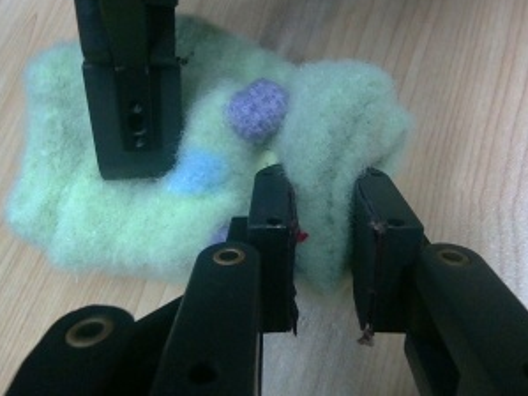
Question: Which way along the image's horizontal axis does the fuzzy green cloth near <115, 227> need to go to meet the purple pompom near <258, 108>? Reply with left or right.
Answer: Right

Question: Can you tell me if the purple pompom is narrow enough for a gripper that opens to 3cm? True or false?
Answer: True

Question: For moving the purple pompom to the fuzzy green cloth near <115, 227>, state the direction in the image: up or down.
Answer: Down

